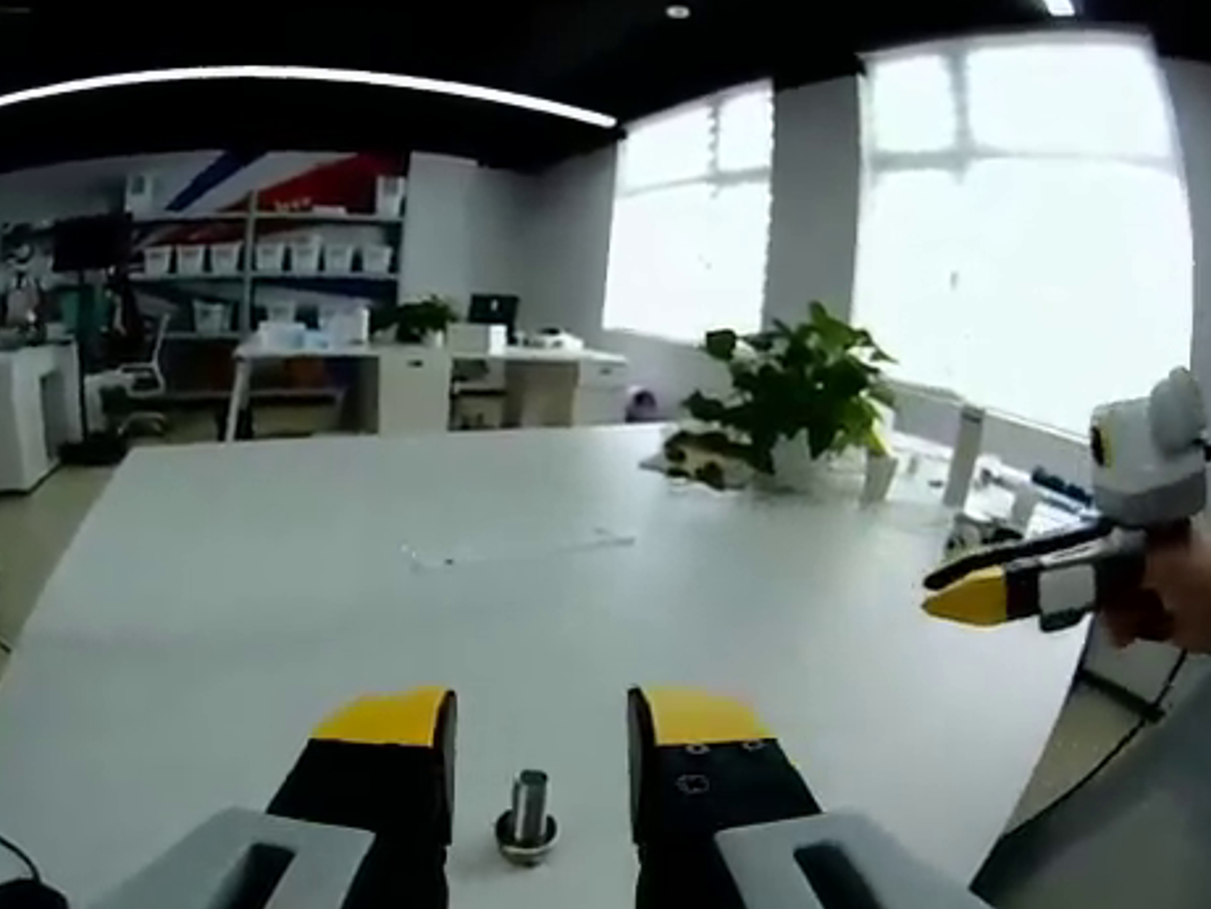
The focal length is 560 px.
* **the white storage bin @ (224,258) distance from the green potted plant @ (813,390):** 606.4 cm
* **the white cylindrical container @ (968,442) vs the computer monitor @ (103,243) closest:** the white cylindrical container
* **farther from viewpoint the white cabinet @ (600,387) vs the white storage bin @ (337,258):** the white storage bin
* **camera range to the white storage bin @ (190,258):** 503.4 cm
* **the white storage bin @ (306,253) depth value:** 553.9 cm
